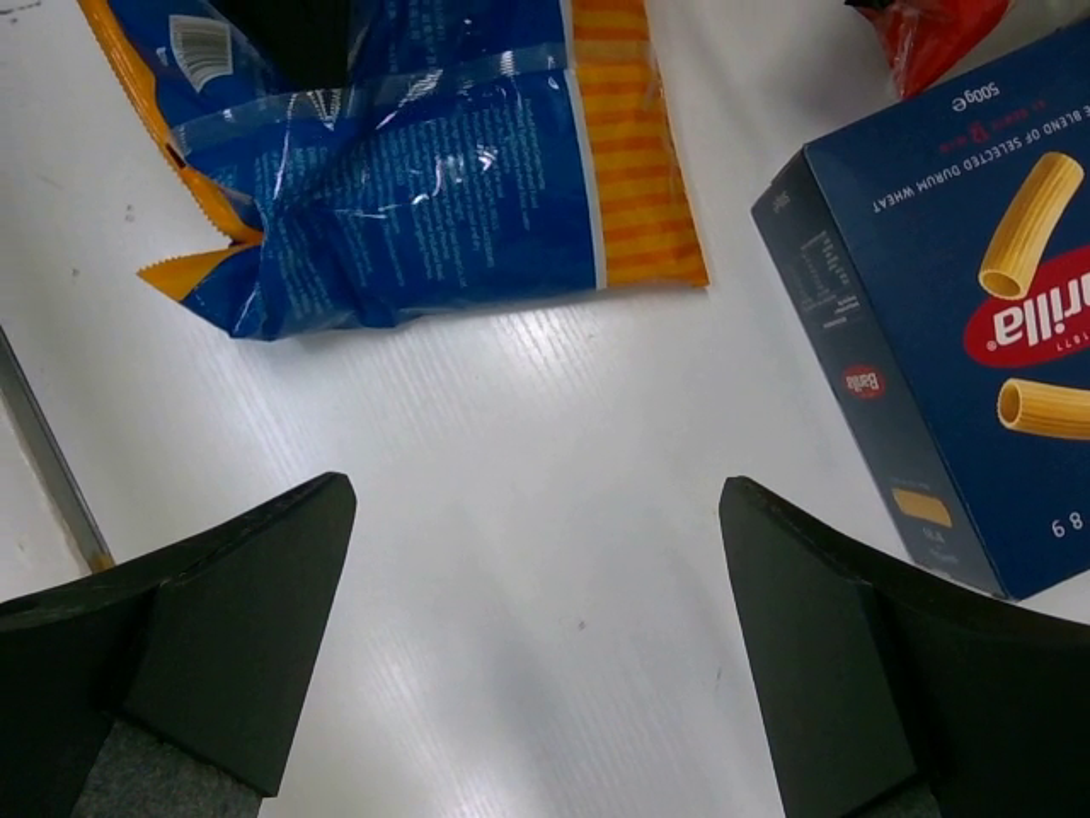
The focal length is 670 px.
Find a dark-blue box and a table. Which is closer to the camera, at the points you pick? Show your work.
Dark-blue box: pixel (929, 322), depth ≈ 25.4 cm
Table: pixel (511, 512), depth ≈ 32.8 cm
Depths: 25.4 < 32.8
Answer: dark-blue box
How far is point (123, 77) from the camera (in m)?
0.277
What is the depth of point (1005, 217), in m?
0.253
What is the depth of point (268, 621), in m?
0.108
